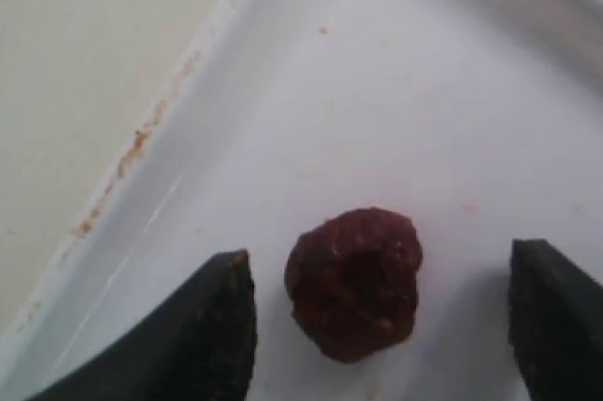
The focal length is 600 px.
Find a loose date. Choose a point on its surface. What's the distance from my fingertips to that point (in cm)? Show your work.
Where the fingertips would meet: at (379, 291), depth ≈ 12.0 cm
Loose date: at (353, 284), depth ≈ 11.6 cm
Forward = object depth − fingertip depth = 11.6 − 12.0 = -0.4 cm
Right of the fingertips ≈ -0.5 cm
Down from the fingertips ≈ -0.2 cm
Distance = √(forward² + right² + down²) = √((-0.4)² + (-0.5)² + (-0.2)²) = 0.7 cm
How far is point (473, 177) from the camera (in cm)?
12.9
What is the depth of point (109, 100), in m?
0.152
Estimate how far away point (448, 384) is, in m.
0.131
